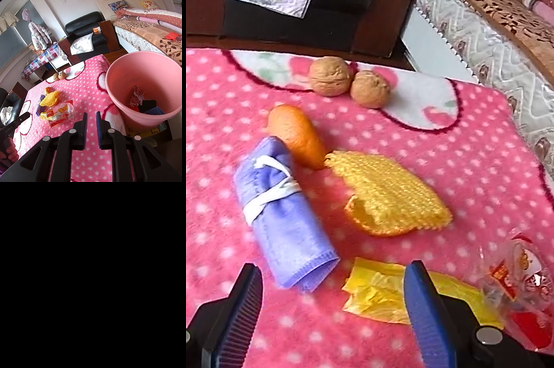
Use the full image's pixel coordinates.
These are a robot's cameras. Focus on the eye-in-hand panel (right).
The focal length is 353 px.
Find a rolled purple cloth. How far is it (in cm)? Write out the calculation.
Pixel: (282, 218)
Opposite edges: (252, 232), (309, 204)
Size in pixels = sqrt((309 - 252)^2 + (232 - 204)^2) = 64 px
Real size ≈ 3.4 cm
Distance from the camera = focal length * real size / size in pixels = 353 * 3.4 / 64 = 18.8 cm
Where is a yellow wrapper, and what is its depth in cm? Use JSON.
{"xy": [379, 292], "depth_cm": 16.6}
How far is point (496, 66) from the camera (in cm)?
82.7
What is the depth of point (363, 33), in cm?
134.9
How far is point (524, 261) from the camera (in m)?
0.200
